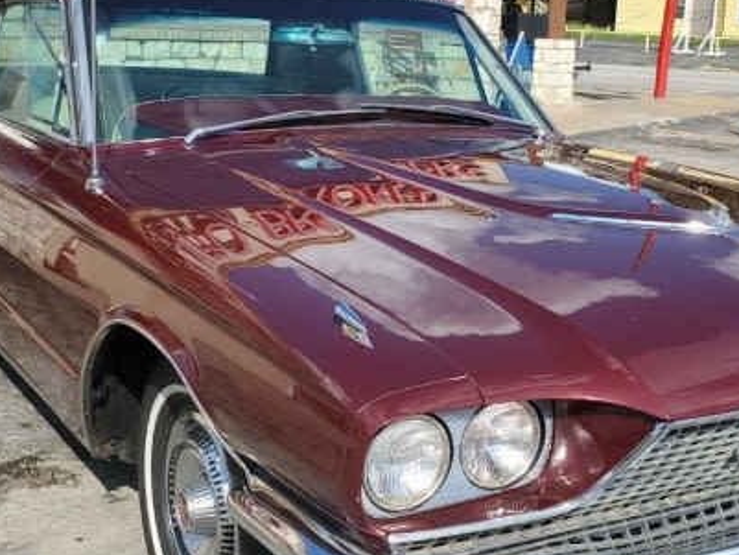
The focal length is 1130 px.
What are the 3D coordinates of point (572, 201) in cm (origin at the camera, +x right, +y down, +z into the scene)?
(53, -20, 294)

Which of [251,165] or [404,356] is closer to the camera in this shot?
[404,356]

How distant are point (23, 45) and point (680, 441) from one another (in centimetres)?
288

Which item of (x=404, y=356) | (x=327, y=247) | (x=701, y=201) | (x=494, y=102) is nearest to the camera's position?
(x=404, y=356)

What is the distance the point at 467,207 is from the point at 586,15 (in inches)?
2376

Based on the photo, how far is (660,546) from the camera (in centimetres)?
211

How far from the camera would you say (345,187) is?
2958mm

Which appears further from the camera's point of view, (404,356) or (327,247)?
(327,247)

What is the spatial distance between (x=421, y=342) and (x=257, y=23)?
1.99 m

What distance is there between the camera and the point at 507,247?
251 cm

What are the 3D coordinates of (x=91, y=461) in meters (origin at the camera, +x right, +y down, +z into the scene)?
(-0.90, 0.60, 3.81)

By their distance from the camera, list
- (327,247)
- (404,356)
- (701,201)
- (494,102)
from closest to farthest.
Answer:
1. (404,356)
2. (327,247)
3. (701,201)
4. (494,102)

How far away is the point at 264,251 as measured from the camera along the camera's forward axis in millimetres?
2479

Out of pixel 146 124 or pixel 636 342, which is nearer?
pixel 636 342

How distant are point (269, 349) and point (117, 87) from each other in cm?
156

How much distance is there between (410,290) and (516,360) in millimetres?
332

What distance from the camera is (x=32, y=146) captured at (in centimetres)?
355

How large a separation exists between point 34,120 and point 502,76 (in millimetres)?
1615

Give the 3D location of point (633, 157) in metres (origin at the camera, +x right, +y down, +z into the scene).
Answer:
(0.90, -0.41, 3.79)

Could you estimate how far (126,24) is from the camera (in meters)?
3.54

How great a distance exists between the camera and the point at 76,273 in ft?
9.89

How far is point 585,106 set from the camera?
16.4 meters

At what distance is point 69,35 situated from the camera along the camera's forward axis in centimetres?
350
